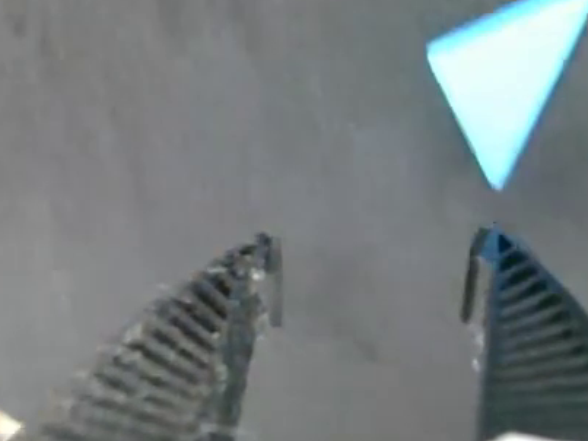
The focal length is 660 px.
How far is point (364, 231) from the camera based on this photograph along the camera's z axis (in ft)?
0.557

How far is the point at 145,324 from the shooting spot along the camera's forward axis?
10.4 cm

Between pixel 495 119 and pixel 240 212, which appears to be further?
pixel 240 212

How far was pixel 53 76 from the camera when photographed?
0.506 ft

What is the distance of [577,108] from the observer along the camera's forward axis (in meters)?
0.145

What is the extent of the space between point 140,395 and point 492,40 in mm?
98

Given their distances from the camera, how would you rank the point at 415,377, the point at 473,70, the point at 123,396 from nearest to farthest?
1. the point at 123,396
2. the point at 473,70
3. the point at 415,377

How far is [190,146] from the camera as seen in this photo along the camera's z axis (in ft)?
0.527

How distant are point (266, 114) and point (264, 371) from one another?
0.270 feet

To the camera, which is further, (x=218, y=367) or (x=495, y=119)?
(x=495, y=119)

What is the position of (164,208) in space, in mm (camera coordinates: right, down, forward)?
(-33, -3, 171)

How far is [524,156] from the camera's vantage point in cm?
15.3

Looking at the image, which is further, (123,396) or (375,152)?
(375,152)

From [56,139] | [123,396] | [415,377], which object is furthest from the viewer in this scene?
[415,377]

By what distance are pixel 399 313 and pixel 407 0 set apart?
0.281ft

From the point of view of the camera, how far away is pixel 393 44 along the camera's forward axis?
0.142 meters

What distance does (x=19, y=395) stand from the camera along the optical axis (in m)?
0.213

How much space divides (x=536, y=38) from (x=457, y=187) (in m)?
0.041

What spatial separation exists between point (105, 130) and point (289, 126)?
0.045 metres

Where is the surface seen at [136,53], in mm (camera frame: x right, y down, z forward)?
(-36, -38, 149)

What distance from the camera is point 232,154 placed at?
0.528 feet

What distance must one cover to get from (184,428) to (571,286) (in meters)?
0.121

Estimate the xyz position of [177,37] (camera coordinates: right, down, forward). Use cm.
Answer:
(-2.6, -4.1, 14.6)
